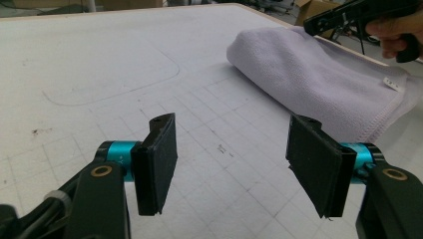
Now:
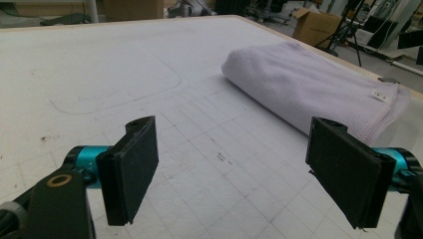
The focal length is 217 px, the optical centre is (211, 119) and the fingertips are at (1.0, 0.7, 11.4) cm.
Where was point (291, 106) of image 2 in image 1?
[297, 94]
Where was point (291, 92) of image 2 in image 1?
[298, 78]
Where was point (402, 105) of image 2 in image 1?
[415, 94]
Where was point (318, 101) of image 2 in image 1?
[326, 89]
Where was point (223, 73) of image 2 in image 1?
[228, 58]
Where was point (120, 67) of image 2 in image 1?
[116, 56]
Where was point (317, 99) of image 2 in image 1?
[325, 87]
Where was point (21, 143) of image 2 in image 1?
[11, 137]
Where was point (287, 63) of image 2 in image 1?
[296, 47]
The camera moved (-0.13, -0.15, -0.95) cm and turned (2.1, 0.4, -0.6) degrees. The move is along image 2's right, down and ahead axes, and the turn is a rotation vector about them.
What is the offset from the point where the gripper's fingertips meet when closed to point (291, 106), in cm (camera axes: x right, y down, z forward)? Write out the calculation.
Same point in image 1: (297, 94)
Lens distortion: small
With the camera's turn undone = (297, 94) rotated by (-2.1, -0.4, 0.6) degrees = (295, 103)
Parallax in x = 295 - 291 = 4 px, too small to triangulate
Depth by eye ≈ 23.2 cm
Right of the camera = (x - centre x) × depth / focal length = (291 - 211) × 23.2 / 217 = 8.6 cm
Down from the camera = (y - centre y) × depth / focal length = (106 - 119) × 23.2 / 217 = -1.4 cm
Offset = (right, down, depth) - fingertips = (8.6, -1.4, 23.2) - (1.0, 0.7, 11.4) = (7.6, -2.1, 11.8) cm
Between the fingers? no
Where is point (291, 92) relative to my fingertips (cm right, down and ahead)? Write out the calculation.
Same point in image 1: (298, 78)
Lens distortion: small
With the camera's turn undone = (298, 78) rotated by (-2.1, -0.4, 0.6) degrees = (296, 87)
Parallax in x = 296 - 291 = 5 px, too small to triangulate
Depth by eye ≈ 23.9 cm
Right of the camera = (x - centre x) × depth / focal length = (291 - 211) × 23.9 / 217 = 8.8 cm
Down from the camera = (y - centre y) × depth / focal length = (92 - 119) × 23.9 / 217 = -3.0 cm
Offset = (right, down, depth) - fingertips = (8.8, -3.0, 23.9) - (1.0, 0.7, 11.4) = (7.8, -3.7, 12.5) cm
Between the fingers? no
